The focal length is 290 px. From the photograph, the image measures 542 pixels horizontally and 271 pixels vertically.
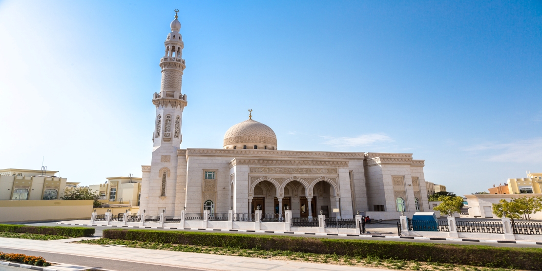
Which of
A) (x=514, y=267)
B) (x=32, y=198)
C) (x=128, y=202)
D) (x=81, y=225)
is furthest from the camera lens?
(x=128, y=202)

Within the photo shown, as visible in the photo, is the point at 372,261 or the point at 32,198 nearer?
the point at 372,261

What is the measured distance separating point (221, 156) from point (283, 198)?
277 inches

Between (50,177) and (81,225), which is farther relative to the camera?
(50,177)

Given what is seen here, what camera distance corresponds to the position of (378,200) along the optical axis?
2648cm

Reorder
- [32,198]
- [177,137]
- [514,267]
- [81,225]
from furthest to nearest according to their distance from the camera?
[32,198]
[177,137]
[81,225]
[514,267]

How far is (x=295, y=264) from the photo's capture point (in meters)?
9.57

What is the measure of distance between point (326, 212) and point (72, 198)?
32398mm

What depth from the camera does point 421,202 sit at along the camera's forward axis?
2758 centimetres

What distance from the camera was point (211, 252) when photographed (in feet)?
38.9

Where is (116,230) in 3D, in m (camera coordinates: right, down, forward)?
(-8.48, 5.20, 15.97)

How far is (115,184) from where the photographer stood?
4888 centimetres

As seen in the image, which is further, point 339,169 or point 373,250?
point 339,169

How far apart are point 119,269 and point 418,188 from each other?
2697 cm

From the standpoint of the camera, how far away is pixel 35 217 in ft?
97.6

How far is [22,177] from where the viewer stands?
3600 cm

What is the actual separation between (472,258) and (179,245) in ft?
37.7

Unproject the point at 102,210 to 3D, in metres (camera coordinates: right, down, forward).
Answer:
(-19.48, 8.65, 33.72)

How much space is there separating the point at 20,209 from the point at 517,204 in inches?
1599

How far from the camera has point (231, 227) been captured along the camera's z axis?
65.0 feet

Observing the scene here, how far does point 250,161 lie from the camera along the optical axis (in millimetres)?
24141

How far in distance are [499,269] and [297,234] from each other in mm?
9965

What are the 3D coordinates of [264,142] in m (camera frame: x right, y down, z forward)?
(-0.67, 0.80, 31.92)
